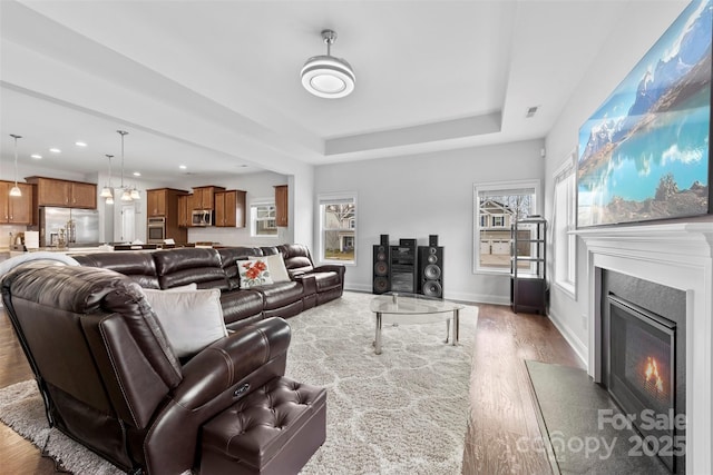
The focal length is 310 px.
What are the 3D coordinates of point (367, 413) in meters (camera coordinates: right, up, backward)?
(0.07, -1.12, -1.98)

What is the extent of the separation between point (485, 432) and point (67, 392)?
2.19 meters

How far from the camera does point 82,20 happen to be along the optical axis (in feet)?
7.90

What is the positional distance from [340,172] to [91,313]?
5629mm

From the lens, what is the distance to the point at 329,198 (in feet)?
21.6

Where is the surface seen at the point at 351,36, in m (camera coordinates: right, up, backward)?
(-0.04, 1.79, -2.77)

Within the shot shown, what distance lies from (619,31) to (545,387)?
2.64 m

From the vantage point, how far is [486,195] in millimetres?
5316

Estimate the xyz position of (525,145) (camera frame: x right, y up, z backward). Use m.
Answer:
(2.66, 1.46, -4.92)

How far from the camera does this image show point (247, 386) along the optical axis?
1.57 m

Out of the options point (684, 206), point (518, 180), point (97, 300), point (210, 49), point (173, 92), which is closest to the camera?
point (97, 300)

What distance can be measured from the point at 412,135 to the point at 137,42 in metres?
3.67

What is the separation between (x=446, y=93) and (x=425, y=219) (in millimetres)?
2329

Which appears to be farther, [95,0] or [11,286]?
[95,0]

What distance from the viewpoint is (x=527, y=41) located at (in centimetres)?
247

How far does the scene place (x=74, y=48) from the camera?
264 centimetres

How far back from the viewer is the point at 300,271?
16.0 ft

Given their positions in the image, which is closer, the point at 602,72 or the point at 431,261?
the point at 602,72

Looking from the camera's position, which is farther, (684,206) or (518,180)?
(518,180)

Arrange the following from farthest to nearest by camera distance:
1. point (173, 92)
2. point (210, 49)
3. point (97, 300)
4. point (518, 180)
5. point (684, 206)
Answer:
point (518, 180), point (173, 92), point (210, 49), point (684, 206), point (97, 300)

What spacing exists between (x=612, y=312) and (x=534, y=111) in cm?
268

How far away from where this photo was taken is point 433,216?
5.63 m

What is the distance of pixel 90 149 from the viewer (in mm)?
5699
